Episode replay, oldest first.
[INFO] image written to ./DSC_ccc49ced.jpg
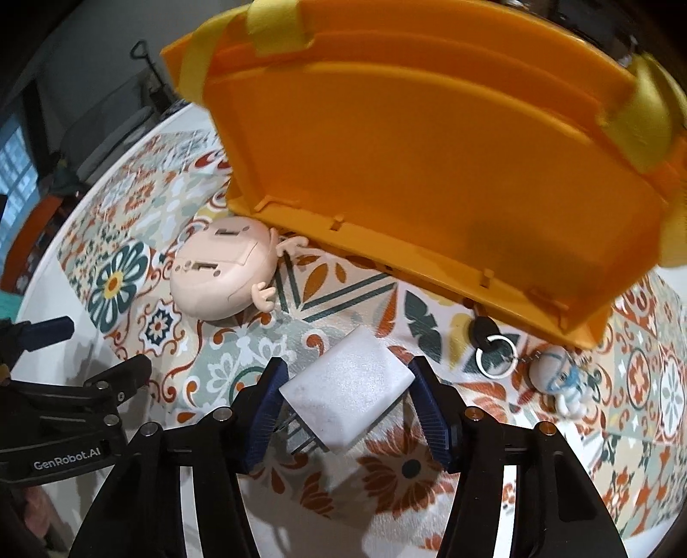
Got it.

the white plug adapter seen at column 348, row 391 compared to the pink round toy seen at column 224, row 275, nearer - the white plug adapter
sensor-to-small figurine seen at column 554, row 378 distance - 10 cm
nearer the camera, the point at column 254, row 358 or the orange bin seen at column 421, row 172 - the orange bin seen at column 421, row 172
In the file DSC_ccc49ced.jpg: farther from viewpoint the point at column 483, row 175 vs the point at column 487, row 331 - the point at column 487, row 331
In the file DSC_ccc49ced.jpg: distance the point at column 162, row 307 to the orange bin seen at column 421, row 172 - 19 cm
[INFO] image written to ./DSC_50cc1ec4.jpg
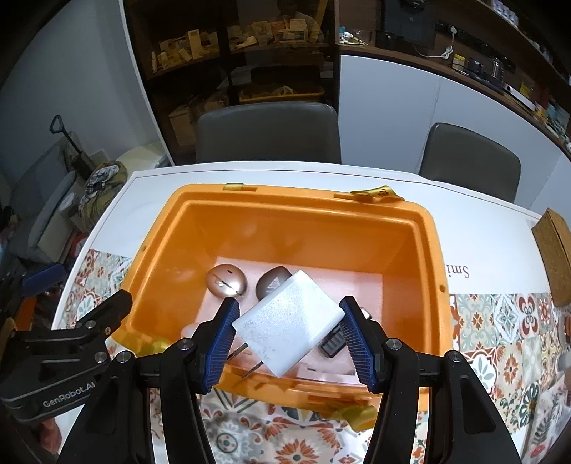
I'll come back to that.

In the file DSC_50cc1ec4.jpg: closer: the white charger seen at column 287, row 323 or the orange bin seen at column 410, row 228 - the white charger
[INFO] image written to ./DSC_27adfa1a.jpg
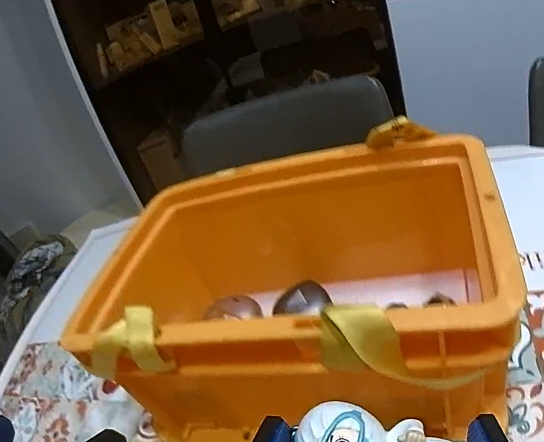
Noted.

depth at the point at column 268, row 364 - 21 cm
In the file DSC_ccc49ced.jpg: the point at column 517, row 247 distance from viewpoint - 11 cm
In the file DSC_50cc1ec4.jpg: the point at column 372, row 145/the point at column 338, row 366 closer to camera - the point at column 338, row 366
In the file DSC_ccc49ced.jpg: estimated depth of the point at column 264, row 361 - 14 cm
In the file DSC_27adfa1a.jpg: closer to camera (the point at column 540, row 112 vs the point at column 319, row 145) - the point at column 540, row 112
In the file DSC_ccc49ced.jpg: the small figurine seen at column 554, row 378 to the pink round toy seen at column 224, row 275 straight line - 18 cm
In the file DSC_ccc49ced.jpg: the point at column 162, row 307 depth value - 16 cm
